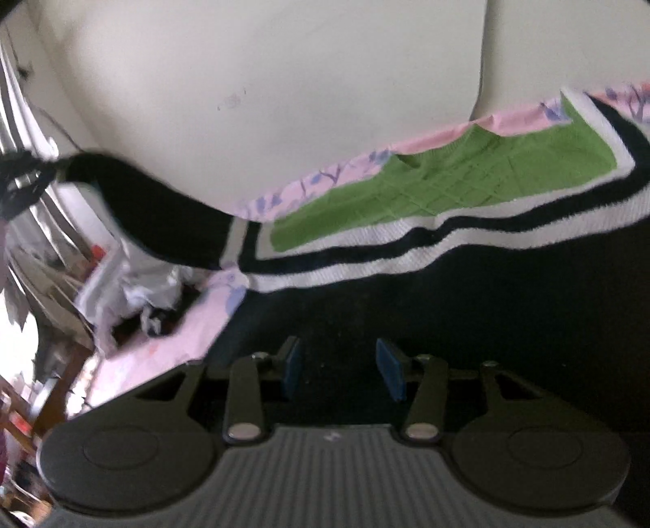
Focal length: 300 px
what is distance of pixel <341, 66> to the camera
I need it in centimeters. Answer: 34.4 centimeters
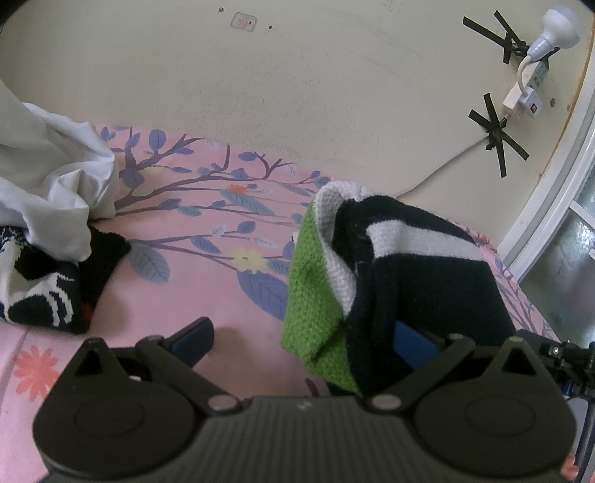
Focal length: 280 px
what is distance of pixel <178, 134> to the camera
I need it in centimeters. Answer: 35.5 centimeters
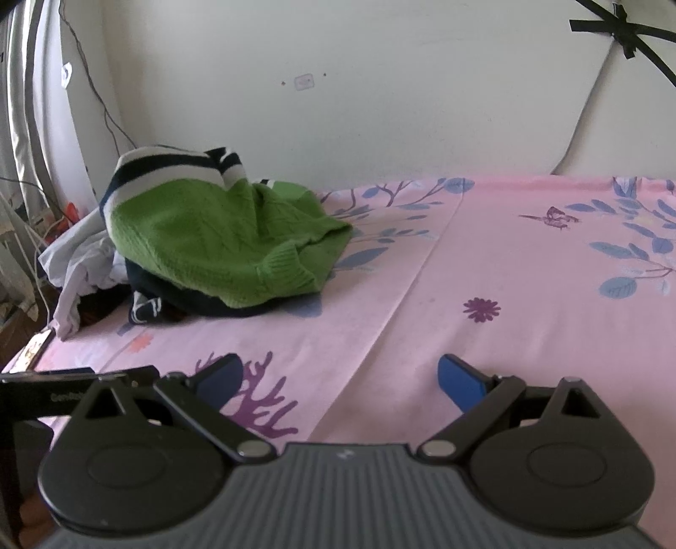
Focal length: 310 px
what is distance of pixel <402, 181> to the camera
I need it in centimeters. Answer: 45.6 centimeters
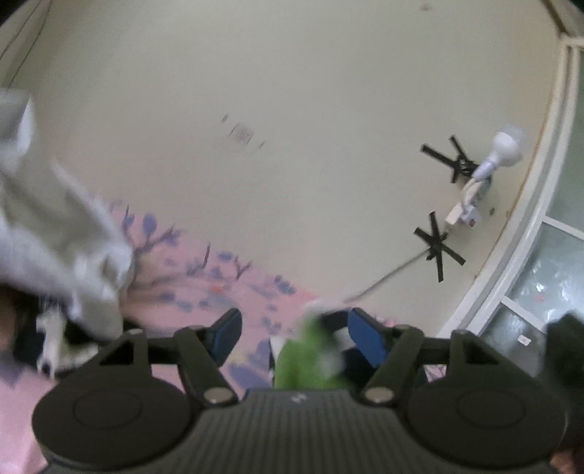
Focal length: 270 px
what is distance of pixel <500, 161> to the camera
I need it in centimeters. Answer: 43.3 centimeters
